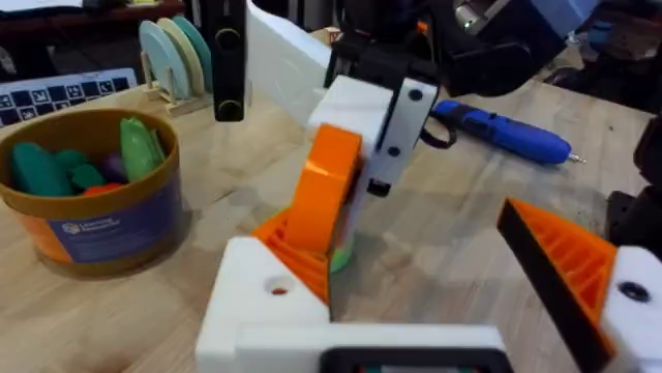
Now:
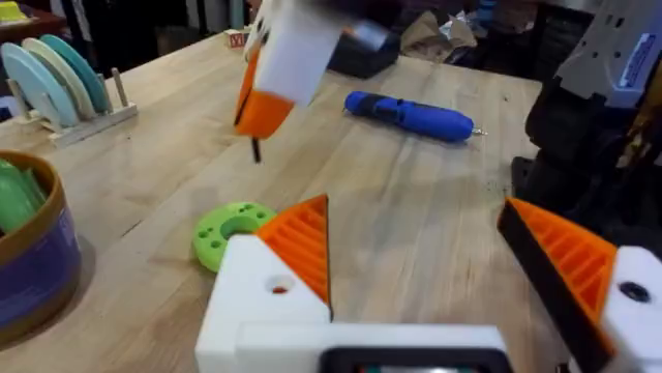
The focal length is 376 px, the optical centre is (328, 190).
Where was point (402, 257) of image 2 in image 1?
[474, 270]
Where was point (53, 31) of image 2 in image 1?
[173, 15]
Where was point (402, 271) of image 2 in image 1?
[473, 285]
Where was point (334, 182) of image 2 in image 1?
[413, 186]
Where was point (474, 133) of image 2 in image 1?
[570, 158]
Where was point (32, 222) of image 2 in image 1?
[155, 173]
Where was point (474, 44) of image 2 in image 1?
[581, 66]
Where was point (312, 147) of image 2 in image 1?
hidden
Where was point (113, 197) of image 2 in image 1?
[211, 166]
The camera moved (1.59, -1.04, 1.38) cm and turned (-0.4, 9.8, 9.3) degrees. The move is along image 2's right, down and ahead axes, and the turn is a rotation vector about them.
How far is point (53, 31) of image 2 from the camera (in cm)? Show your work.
Match in image 1: (173, 15)
Lens distortion: small
Without the rotation = (173, 15) rotated by (0.4, -9.8, -9.3) degrees = (60, 30)
Parallax in x = 60 - 53 = 7 px, too small to triangulate
Estimated depth ≈ 128.1 cm
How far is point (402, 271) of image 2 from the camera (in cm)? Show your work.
Match in image 1: (473, 285)
Lens distortion: small
Without the rotation = (473, 285) rotated by (0.4, -9.8, -9.3) degrees = (415, 259)
Parallax in x = 415 - 402 = 13 px
Pixels from centre = 415 - 328 = 87 px
Depth = (focal length × move right - pixels from centre × move ahead) / parallax = (376 × 1.59 - 87 × 1.38) / 13 = (597.84 - 120.06) / 13 = 477.78 / 13 = 36.8 cm
